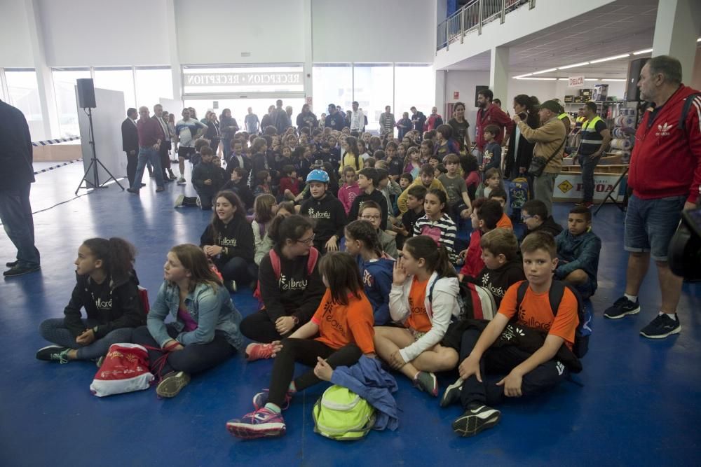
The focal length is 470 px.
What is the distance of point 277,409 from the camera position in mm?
2389

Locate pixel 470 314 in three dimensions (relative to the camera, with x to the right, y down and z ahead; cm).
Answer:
(75, 51, 297)

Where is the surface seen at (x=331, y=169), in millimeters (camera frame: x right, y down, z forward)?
(-314, -1091, 7980)

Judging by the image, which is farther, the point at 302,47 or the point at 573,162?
the point at 302,47

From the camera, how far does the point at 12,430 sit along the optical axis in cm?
244

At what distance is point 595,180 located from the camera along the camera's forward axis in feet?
25.7

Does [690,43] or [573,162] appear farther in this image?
[573,162]

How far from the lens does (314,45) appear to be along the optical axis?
17844 millimetres

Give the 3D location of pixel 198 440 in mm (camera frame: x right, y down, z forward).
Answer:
(-749, 1024, 2328)

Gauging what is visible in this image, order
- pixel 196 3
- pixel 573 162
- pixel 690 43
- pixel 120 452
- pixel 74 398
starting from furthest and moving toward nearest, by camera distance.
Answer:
pixel 196 3 → pixel 573 162 → pixel 690 43 → pixel 74 398 → pixel 120 452

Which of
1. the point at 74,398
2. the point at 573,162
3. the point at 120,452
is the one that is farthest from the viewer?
the point at 573,162

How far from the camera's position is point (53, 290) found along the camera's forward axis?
4395 mm

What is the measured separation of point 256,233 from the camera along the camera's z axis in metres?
4.54

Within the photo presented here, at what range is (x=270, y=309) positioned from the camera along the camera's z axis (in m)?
3.15

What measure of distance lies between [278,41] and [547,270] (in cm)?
1719

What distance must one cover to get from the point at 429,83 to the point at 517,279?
17.4 meters

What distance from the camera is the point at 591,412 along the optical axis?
2.50 meters

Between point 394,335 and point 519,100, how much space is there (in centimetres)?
395

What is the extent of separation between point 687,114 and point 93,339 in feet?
13.1

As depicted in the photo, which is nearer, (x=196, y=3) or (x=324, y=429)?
(x=324, y=429)

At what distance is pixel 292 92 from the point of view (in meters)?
17.9

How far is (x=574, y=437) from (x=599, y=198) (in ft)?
21.6

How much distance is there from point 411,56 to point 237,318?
56.6ft
